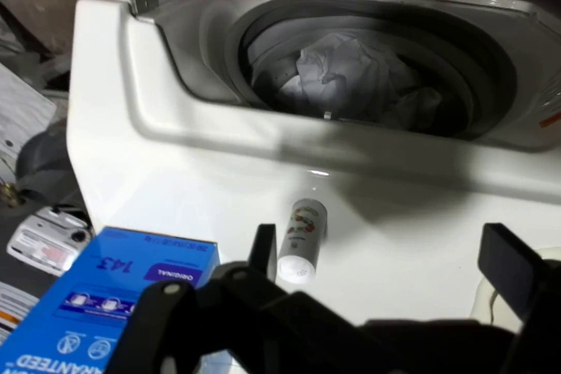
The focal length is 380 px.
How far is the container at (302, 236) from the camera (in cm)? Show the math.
Real size ≈ 3.8 cm
Opposite edges: (285, 236), (320, 246)
Size in pixels = √((320 − 285)² + (246 − 236)²) = 36 px
Depth = focal length × real size / size in pixels = 380 × 3.8 / 36 = 40.1 cm
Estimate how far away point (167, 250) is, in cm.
47.8
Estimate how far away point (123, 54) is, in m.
0.433
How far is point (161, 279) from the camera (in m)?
0.441
